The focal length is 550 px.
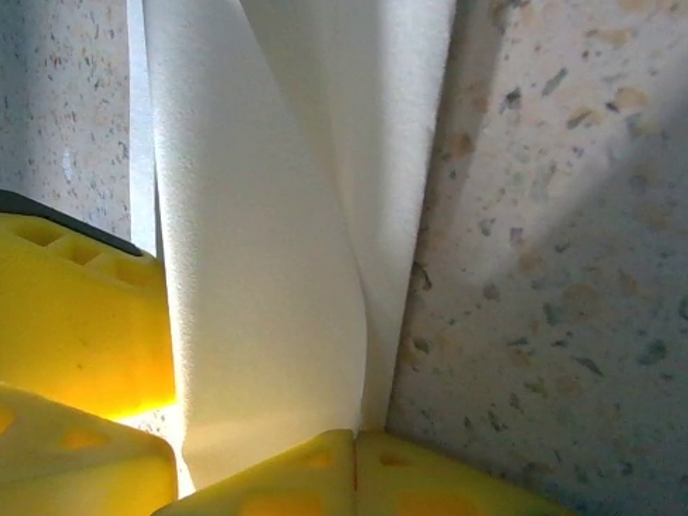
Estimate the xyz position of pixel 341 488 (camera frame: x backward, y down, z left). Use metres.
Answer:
(-0.071, 0.030, 0.000)

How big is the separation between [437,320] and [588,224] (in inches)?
1.02

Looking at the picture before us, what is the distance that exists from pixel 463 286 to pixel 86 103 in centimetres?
13.1

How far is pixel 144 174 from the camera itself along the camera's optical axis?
0.454 ft

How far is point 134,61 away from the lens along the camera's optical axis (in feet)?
0.43

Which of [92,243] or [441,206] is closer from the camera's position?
[441,206]

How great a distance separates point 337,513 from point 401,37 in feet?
0.20

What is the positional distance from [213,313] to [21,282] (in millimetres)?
49

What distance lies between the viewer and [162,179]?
0.331ft

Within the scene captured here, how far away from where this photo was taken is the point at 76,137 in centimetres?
16.7

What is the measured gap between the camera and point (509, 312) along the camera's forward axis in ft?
0.23

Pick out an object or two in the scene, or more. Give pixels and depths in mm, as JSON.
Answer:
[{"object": "paper", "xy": [264, 193], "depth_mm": 91}]

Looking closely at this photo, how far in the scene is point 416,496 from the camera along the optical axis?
0.07 meters

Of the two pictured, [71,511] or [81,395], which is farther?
[81,395]

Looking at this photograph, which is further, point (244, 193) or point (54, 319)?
point (54, 319)

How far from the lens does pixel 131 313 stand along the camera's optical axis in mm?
120

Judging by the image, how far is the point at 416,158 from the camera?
0.243ft

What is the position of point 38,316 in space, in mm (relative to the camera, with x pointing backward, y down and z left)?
(-122, 13, 67)
